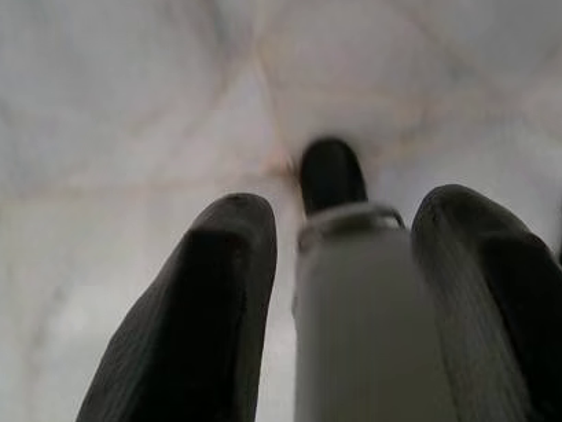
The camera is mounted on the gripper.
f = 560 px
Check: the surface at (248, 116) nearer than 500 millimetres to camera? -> no
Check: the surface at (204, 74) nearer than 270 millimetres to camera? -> no
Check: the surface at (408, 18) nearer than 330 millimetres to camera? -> no
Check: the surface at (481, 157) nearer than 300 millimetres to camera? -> no
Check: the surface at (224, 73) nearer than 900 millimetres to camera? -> yes
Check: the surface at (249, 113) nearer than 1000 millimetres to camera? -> yes
